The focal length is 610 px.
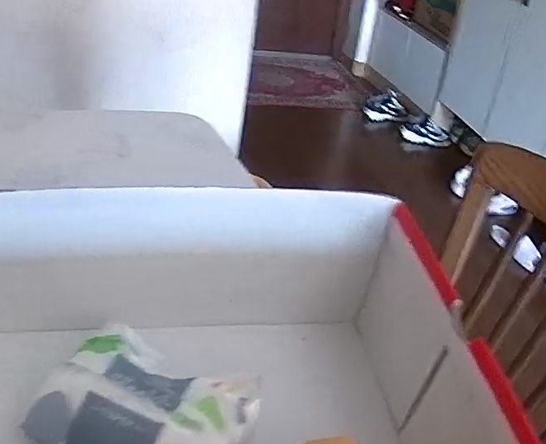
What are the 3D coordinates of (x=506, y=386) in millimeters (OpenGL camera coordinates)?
(117, -72, -277)

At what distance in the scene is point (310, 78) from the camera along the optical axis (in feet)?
9.806

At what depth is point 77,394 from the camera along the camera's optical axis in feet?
0.960

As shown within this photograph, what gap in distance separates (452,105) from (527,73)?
1.606 feet

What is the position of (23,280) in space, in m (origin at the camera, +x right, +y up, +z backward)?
(-0.152, -0.034, -0.352)

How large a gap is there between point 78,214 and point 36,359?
3.96 inches

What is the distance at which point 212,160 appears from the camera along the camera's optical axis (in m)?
0.613

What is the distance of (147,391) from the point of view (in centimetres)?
29.9

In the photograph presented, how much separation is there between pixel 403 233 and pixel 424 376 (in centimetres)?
8.7

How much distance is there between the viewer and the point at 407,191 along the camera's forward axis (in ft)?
7.559

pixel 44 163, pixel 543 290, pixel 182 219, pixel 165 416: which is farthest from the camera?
pixel 543 290

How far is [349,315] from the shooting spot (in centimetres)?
44.0

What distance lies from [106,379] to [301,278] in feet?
0.517

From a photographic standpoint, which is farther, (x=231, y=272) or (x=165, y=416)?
(x=231, y=272)

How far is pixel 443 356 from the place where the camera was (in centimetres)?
32.8

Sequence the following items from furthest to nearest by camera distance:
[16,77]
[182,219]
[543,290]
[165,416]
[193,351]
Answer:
1. [543,290]
2. [16,77]
3. [193,351]
4. [182,219]
5. [165,416]

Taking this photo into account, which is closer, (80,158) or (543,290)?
(80,158)

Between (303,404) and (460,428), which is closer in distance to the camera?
(460,428)

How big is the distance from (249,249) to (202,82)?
3.523 ft

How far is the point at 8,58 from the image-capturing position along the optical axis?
1.196m

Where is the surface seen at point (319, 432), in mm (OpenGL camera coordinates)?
(32, -126, -360)

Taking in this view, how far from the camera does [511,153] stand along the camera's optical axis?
768mm
